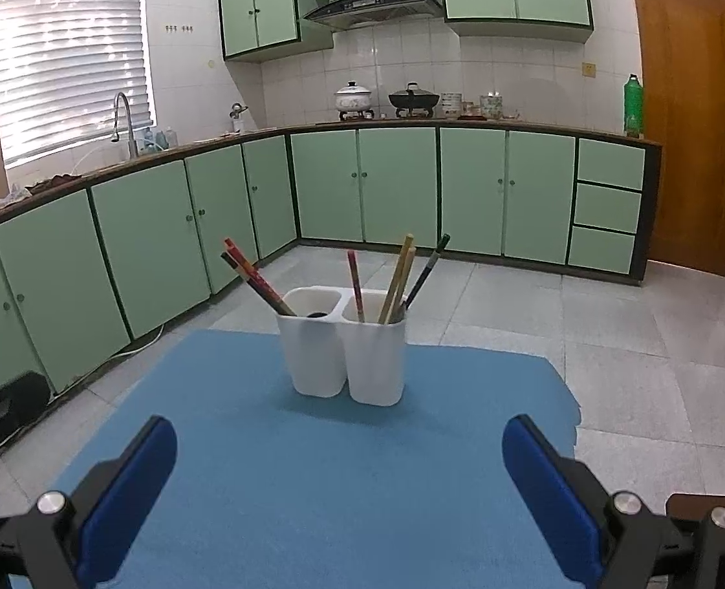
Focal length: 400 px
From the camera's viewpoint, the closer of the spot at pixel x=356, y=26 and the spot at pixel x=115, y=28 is the spot at pixel x=115, y=28.
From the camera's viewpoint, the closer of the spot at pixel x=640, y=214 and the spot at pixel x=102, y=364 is the spot at pixel x=102, y=364.
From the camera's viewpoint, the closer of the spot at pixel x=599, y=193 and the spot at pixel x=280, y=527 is the spot at pixel x=280, y=527.
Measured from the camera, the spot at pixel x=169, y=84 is 6.6 feet away.
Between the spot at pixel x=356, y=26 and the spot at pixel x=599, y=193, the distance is 6.2 feet.
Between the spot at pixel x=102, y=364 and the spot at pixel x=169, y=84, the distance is 5.7 feet.
